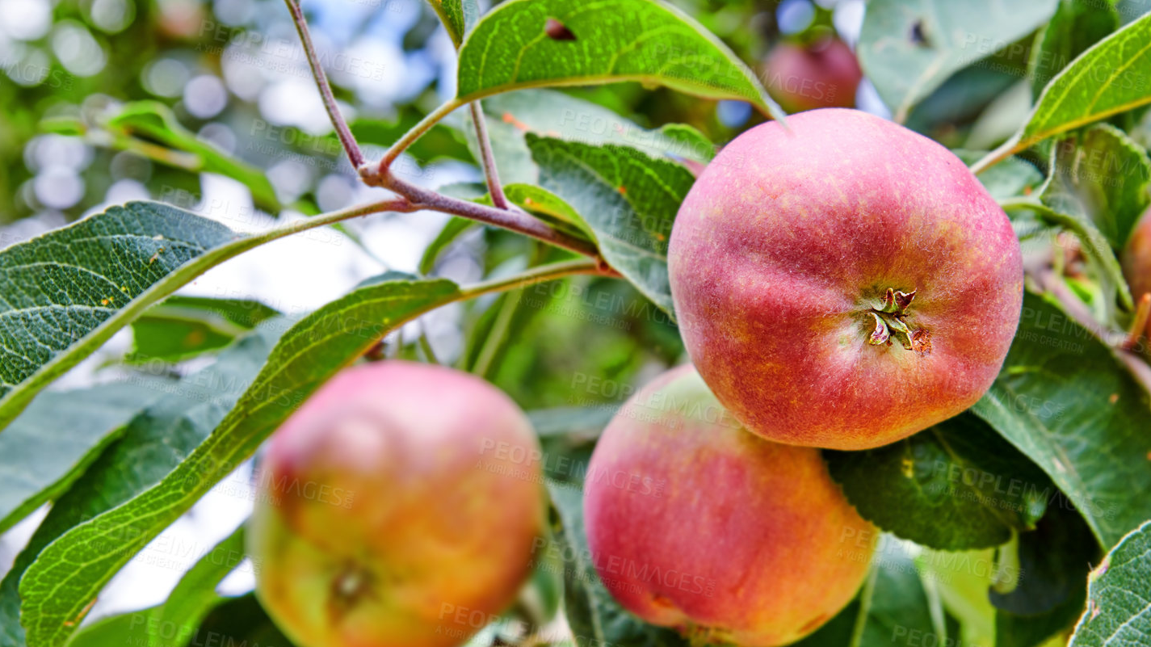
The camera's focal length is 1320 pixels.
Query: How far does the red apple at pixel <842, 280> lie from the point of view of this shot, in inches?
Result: 9.9 in
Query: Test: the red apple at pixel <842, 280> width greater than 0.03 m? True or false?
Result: true
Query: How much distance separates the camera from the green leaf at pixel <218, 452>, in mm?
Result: 303 mm
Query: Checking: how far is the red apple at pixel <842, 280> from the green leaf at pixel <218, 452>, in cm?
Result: 14.9 cm
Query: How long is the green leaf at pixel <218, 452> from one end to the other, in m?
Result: 0.124 m
